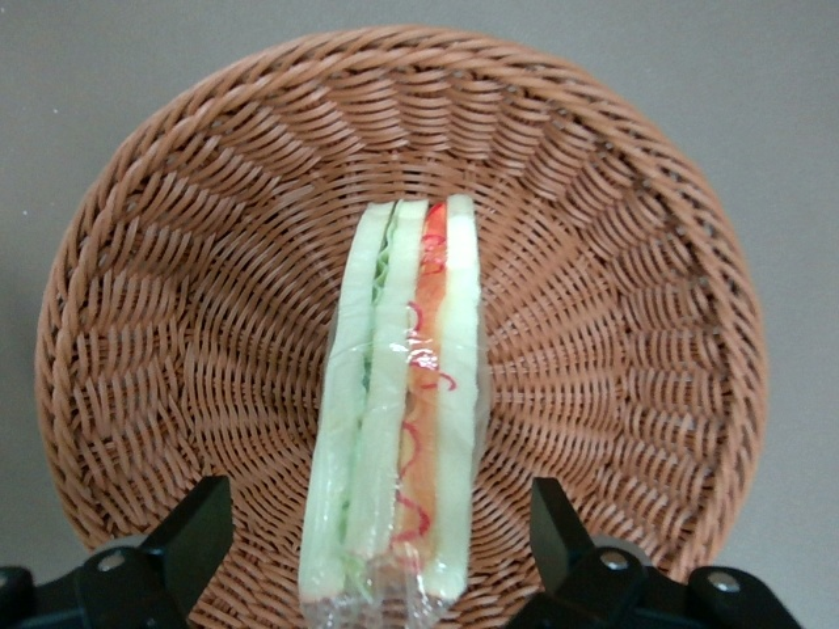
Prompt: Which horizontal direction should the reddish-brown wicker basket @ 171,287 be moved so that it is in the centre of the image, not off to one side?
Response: right

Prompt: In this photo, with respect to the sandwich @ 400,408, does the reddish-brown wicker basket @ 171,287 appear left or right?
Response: left

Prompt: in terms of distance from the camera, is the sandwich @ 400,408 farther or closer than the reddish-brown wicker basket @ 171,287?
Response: closer

